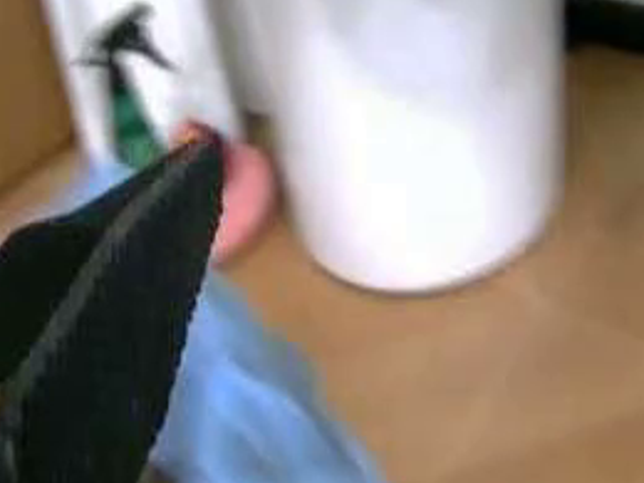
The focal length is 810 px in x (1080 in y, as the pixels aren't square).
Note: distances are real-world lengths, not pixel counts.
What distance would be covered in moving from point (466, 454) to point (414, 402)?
0.076m

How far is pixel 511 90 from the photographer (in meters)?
0.800

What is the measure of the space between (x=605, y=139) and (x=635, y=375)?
0.325m

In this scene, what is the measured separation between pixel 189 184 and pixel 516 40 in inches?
28.35

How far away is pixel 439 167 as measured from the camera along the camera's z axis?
81.0 centimetres

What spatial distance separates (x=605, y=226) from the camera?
0.893 meters

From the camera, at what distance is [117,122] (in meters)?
0.993

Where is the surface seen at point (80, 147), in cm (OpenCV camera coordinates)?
(-34.2, -10.6, 125.0)

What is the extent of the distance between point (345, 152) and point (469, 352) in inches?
7.86

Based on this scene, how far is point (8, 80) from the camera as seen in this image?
1168mm

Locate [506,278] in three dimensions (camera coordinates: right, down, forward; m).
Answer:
(0.206, 0.032, 0.880)

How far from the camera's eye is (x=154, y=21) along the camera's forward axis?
3.471 feet

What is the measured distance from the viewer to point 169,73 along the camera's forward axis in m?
1.066

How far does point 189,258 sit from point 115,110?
909 mm

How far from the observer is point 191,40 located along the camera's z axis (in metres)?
1.065

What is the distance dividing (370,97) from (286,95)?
11.3cm

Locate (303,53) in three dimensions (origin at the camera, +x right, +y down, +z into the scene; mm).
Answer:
(-16, -140, 803)

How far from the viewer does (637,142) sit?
0.979 m
